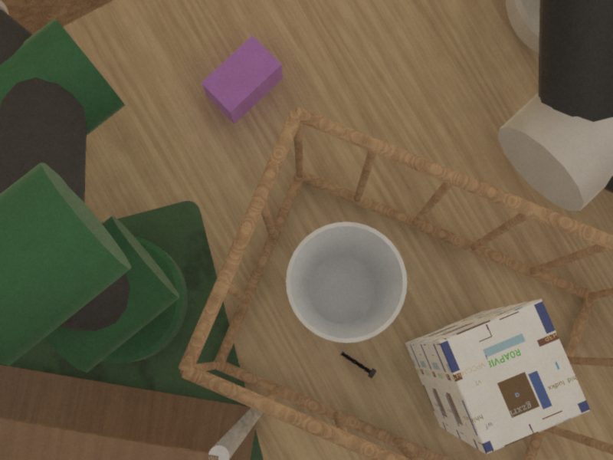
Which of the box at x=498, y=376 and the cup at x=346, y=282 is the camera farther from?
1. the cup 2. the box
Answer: 1. the cup
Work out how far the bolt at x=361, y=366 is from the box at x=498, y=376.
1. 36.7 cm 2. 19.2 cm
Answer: 2. 19.2 cm
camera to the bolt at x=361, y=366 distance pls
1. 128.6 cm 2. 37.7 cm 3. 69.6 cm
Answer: 3. 69.6 cm
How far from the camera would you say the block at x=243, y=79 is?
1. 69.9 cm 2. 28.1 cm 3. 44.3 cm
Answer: 1. 69.9 cm
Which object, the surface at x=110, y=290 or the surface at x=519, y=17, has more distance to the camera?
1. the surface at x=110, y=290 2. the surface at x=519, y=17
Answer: 2. the surface at x=519, y=17
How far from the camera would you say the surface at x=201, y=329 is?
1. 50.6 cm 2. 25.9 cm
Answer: 1. 50.6 cm
